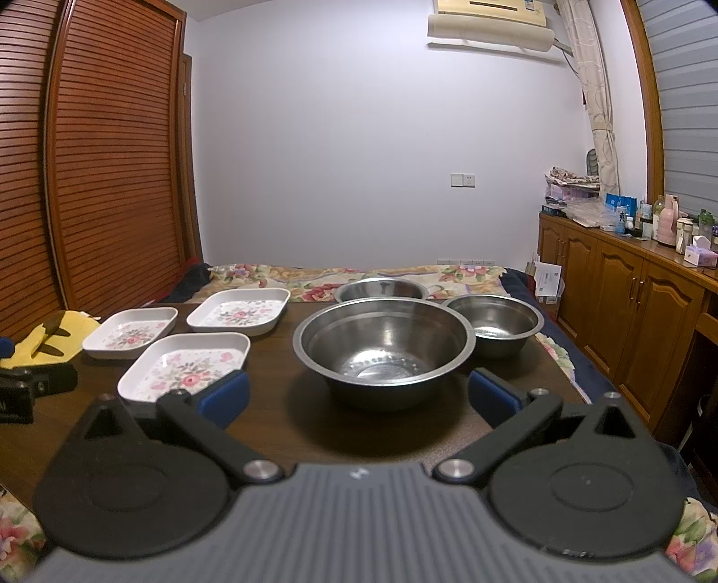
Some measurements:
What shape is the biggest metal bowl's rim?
The biggest metal bowl's rim is round.
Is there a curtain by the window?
Yes, a light curtain hangs beside the window.
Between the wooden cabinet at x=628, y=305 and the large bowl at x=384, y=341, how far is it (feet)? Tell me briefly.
roughly 4.4 feet
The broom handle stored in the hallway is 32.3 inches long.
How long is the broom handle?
32.3 inches
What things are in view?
Metal bowls, floral trays, table, cabinets, curtain, air conditioner
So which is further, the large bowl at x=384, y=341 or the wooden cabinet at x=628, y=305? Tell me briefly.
The wooden cabinet.
